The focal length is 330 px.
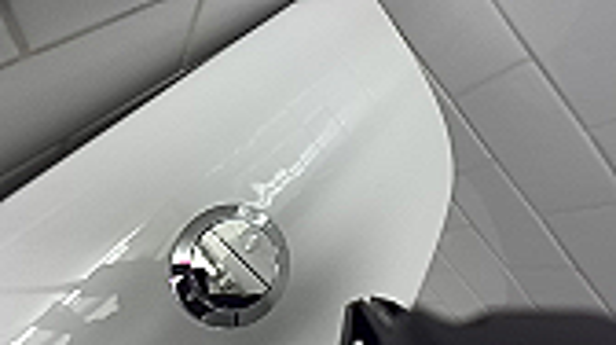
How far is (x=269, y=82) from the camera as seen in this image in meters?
0.219

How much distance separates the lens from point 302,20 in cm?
23.0

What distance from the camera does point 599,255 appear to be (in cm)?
32.5

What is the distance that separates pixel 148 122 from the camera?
178 mm

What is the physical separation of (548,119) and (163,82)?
0.311 m

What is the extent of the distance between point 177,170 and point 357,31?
0.168 meters

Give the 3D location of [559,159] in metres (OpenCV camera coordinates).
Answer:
(0.231, -0.019, 0.296)

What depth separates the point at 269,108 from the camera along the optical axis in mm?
222

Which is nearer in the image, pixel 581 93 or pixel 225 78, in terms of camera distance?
pixel 225 78

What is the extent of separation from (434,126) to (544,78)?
10.1cm

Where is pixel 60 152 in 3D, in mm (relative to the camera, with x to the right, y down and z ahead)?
(-143, -17, 193)

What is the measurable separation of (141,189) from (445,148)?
0.219 metres

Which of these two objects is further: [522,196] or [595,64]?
[522,196]

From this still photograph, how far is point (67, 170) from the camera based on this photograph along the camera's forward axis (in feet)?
0.515

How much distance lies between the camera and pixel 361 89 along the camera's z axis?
0.256 meters

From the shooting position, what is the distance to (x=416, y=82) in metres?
0.268

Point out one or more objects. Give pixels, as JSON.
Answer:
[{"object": "round chrome flush button", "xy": [229, 266]}]

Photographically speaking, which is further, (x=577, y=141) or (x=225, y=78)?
(x=577, y=141)
